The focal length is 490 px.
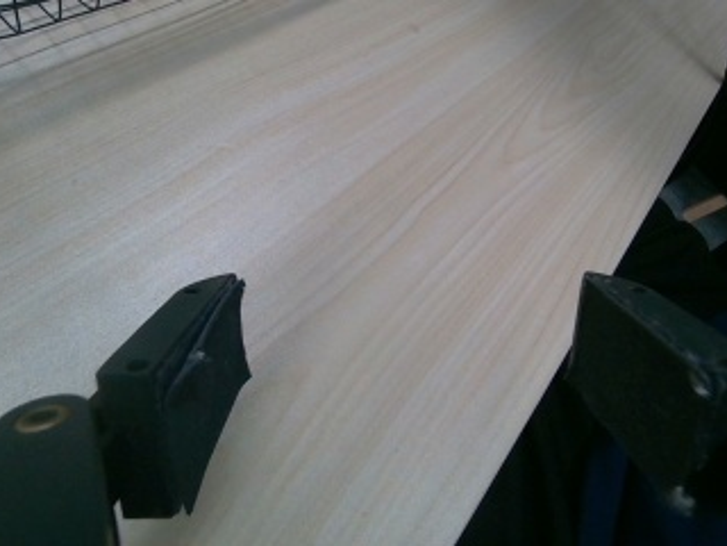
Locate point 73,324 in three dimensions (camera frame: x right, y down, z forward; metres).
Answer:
(-0.080, 0.014, 0.136)

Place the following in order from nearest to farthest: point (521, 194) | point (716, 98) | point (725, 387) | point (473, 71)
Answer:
point (725, 387) → point (521, 194) → point (473, 71) → point (716, 98)

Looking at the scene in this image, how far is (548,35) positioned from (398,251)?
0.631 ft

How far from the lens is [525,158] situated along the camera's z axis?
238 millimetres

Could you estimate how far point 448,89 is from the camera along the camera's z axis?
23.5cm

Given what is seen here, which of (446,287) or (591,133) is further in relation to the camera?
(591,133)

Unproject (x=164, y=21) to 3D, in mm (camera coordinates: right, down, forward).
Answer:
(-76, -96, 186)

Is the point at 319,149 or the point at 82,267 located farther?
the point at 319,149

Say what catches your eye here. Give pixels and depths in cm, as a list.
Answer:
- worktop (357, 171): 19.4 cm

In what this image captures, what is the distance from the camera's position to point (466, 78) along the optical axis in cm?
24.4

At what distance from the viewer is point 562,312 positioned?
20.8 cm

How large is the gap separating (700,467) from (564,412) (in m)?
0.215

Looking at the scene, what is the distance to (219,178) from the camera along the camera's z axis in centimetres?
17.0

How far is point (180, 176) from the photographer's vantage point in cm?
16.5

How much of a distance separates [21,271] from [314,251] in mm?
87

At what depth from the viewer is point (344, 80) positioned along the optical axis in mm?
211

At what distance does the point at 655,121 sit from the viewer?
0.298 m

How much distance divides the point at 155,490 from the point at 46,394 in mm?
75
